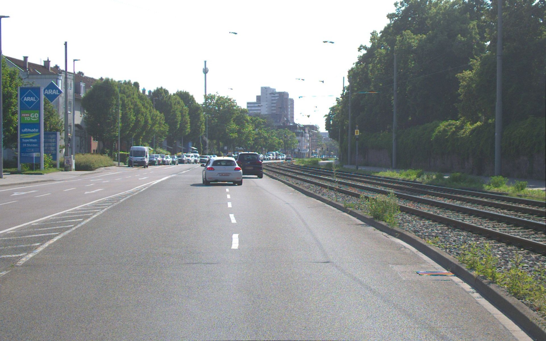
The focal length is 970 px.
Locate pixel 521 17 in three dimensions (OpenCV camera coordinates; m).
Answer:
(14.53, -8.63, 56.69)

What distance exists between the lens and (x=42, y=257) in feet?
46.4

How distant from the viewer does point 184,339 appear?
808cm

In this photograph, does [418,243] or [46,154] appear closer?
[418,243]

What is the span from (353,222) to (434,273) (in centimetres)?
843

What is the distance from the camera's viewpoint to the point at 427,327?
8740 mm

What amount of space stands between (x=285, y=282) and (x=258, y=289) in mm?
635

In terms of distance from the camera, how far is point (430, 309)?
9.61 meters

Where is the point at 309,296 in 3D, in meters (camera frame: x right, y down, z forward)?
(0.42, 1.39, 10.51)

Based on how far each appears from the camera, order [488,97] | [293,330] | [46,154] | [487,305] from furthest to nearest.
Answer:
1. [46,154]
2. [488,97]
3. [487,305]
4. [293,330]

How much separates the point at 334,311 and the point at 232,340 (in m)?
1.87

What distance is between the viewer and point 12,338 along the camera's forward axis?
797cm

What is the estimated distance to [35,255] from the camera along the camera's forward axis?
14266 mm

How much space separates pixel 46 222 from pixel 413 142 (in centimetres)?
6120

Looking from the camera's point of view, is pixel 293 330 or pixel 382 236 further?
pixel 382 236

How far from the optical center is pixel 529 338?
8234mm

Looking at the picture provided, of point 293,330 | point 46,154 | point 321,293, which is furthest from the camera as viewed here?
point 46,154

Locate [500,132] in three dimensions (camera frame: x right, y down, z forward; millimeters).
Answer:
(12933, -1934, 55024)

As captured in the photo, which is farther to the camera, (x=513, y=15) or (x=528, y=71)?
(x=513, y=15)

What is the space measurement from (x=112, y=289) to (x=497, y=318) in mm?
4227

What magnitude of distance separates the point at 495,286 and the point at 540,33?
1931 inches

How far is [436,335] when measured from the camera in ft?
27.4

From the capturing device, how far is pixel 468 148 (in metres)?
62.4
